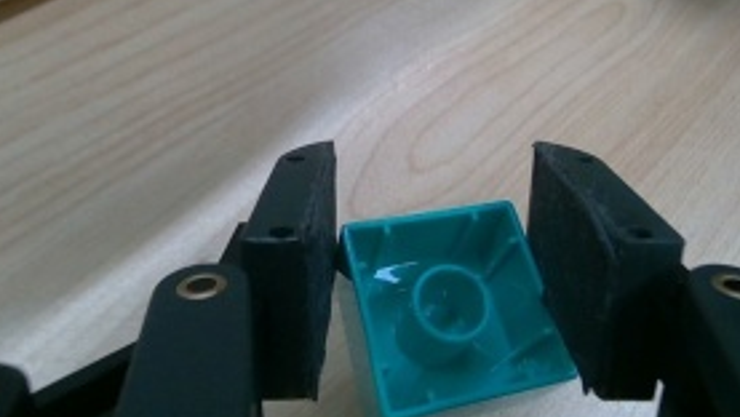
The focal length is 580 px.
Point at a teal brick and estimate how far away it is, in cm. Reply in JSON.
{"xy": [447, 311], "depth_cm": 9.6}
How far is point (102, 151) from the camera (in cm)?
14.5
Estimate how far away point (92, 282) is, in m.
0.129
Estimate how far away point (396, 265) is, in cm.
10.3
